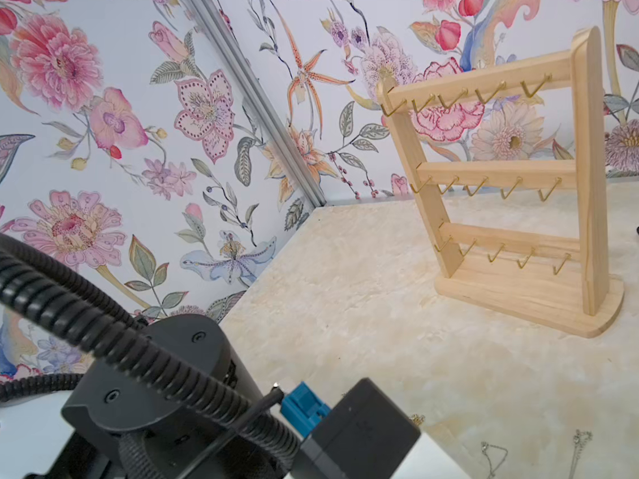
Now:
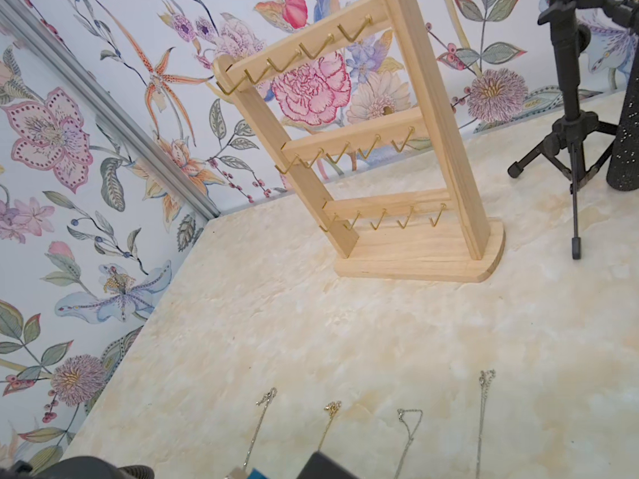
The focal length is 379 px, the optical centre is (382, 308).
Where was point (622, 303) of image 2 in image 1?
out of view
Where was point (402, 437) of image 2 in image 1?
[483, 470]
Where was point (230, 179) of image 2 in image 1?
[343, 174]
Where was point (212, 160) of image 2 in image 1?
[332, 154]
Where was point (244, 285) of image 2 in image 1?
[343, 278]
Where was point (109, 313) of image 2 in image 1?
[220, 273]
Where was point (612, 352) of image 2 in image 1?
out of view
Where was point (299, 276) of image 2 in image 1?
[398, 284]
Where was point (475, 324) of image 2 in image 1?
[576, 380]
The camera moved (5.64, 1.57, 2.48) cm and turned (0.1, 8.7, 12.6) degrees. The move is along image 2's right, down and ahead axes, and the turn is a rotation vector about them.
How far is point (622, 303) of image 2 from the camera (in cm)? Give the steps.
In image 1: out of view, so can't triangulate
Estimated depth: about 35.1 cm
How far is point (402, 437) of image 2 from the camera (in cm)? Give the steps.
In image 1: (483, 470)
Lens distortion: small, but non-square pixels can throw off triangulation
Estimated depth: about 38.0 cm
